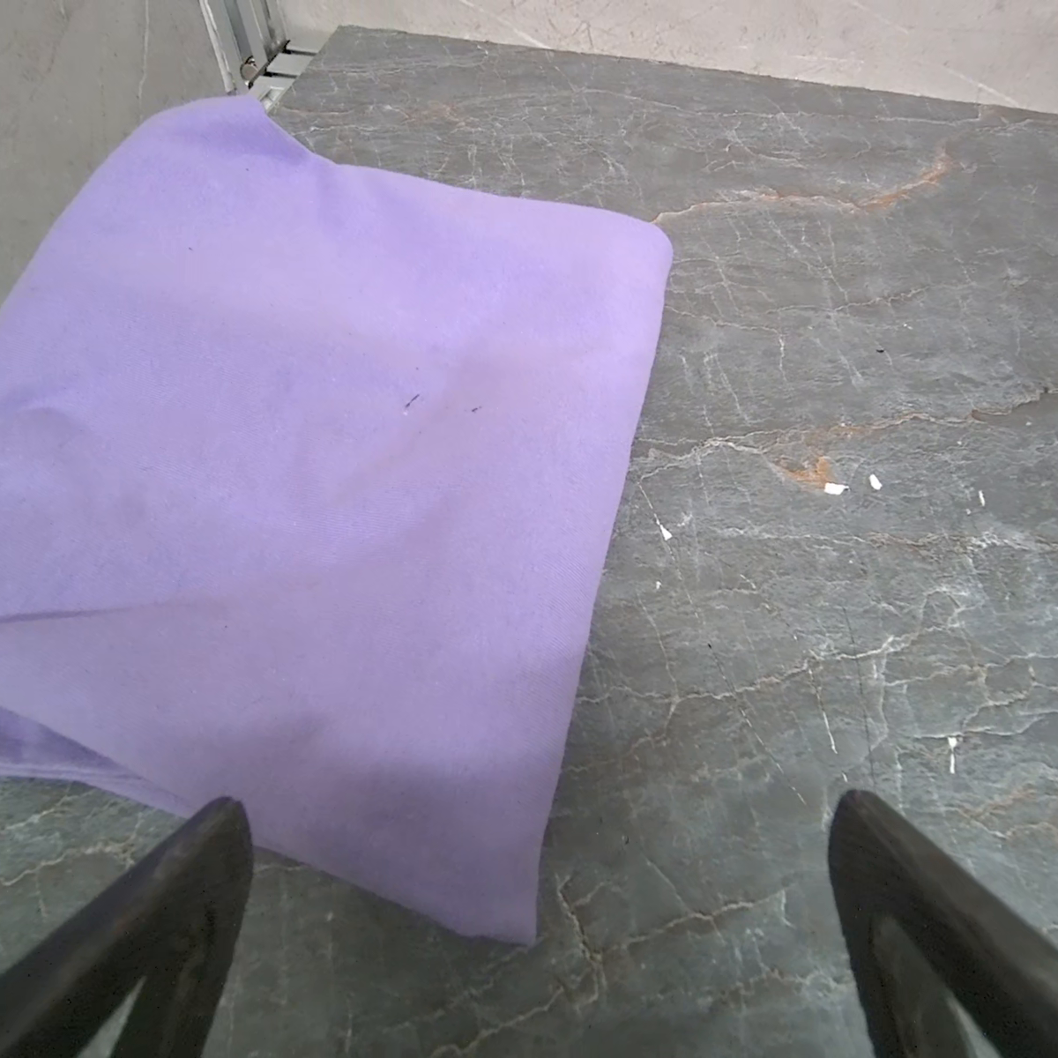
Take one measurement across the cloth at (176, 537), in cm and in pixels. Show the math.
Real size ≈ 19.7 cm
Endpoints: (105, 787), (290, 139)
Size in pixels = √((290 − 105)² + (787 − 139)²) = 674 px
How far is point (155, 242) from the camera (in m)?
0.182
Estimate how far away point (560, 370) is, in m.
0.172
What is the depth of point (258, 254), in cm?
19.3
